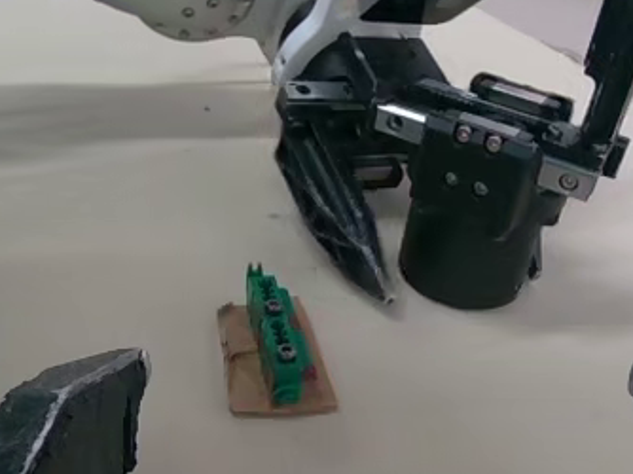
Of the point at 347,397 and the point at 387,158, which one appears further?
the point at 387,158

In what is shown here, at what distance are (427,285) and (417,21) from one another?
3.91 inches

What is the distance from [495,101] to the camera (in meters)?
0.25

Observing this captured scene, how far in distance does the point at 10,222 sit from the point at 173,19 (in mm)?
110

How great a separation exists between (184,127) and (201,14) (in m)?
0.06

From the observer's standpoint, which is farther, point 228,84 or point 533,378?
point 228,84

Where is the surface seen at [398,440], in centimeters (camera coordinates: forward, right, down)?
(20.1, 2.3, 5.6)

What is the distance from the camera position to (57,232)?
0.885 ft

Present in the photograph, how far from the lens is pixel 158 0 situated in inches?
12.31

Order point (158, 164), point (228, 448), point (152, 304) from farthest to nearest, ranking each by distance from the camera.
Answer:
1. point (158, 164)
2. point (152, 304)
3. point (228, 448)

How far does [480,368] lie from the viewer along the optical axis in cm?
23.0

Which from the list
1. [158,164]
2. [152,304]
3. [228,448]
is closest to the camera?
[228,448]

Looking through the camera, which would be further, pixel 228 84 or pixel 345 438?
pixel 228 84

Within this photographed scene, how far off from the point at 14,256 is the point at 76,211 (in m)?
0.04

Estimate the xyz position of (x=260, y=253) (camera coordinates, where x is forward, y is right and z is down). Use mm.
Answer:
(272, -20, 6)

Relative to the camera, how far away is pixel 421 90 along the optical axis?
9.98 inches

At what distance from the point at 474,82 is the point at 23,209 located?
0.17 metres

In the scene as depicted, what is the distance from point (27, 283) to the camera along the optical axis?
24.4 cm

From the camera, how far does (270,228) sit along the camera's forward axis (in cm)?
28.7

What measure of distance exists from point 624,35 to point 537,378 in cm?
10.4

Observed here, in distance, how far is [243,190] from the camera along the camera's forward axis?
1.017 feet

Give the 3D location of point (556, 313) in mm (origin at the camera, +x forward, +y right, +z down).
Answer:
(259, 85, 27)

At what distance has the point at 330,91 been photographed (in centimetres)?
27.8
